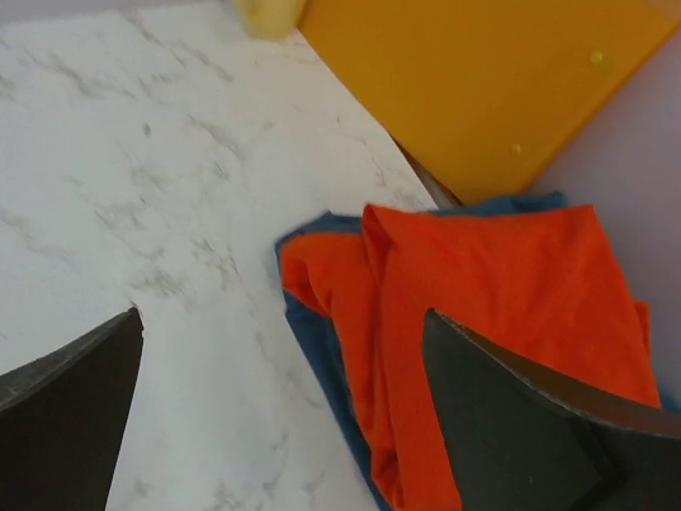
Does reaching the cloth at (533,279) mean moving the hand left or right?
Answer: right
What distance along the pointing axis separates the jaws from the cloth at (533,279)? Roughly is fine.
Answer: around 0.13 metres
